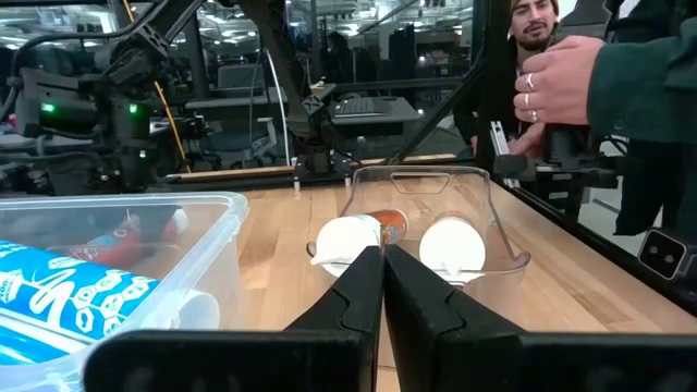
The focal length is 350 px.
In this image, the depth of the spot at pixel <404, 147> is roughly 77.8cm.
As for the spot at pixel <188, 260> and the spot at pixel <365, 122>, the farther away is the spot at pixel <365, 122>.
Along the camera's viewing axis, the spot at pixel <61, 231> is 29.2cm out.
The distance from the camera to the spot at pixel <414, 299> comes out to 7.1cm.
The 3D distance between the spot at pixel <365, 122> and the spot at pixel <404, 147> comes to 55.4cm.
